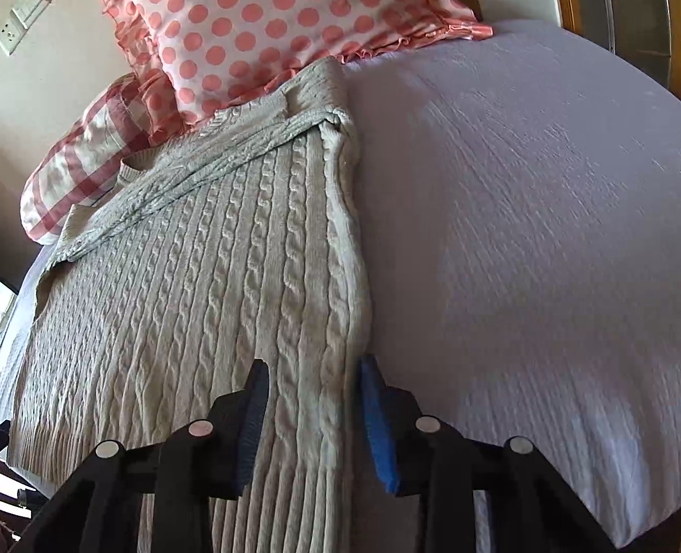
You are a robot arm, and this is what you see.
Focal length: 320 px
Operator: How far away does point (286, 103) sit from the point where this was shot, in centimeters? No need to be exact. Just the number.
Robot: 27
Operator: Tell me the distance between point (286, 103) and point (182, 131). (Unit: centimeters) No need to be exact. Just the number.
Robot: 25
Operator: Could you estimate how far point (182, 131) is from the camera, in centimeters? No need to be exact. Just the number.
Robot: 41
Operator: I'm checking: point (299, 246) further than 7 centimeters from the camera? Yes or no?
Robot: Yes
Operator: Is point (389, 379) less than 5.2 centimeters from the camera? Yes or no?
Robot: No
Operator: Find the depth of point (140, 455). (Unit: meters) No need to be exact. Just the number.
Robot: 0.06
